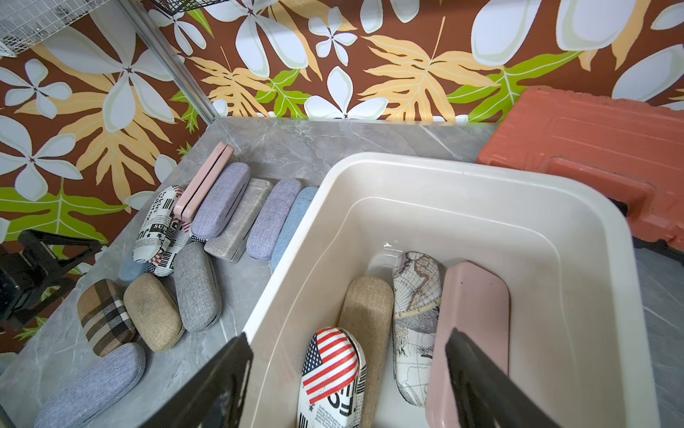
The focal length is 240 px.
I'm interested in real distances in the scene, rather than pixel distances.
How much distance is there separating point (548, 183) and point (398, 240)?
0.174 meters

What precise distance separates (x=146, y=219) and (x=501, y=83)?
69.9cm

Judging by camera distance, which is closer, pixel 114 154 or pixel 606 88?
pixel 606 88

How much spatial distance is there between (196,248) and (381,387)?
37.3 centimetres

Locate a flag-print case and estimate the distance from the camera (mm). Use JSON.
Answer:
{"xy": [329, 362], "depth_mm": 223}

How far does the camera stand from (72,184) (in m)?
0.528

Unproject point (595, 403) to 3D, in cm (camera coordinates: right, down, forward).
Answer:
(14.6, 10.1, 13.7)

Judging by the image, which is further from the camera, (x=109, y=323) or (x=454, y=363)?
(x=109, y=323)

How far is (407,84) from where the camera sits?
1.613 ft

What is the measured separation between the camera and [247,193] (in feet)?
1.566

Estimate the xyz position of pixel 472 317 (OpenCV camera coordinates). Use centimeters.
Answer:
(14.3, 10.4, 25.9)

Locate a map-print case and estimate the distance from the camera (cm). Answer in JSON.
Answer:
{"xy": [415, 296], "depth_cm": 29.3}

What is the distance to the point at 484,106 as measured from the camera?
1.538 feet

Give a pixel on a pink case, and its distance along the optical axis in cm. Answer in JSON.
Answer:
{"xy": [473, 296], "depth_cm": 26.8}

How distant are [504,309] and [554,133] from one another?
0.833ft

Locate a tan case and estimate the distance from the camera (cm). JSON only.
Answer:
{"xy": [367, 308], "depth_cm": 28.9}

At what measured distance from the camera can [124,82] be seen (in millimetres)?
584

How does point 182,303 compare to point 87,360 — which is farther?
point 87,360

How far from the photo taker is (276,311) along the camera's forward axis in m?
0.196

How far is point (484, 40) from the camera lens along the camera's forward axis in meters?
0.389

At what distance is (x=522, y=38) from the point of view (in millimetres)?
369
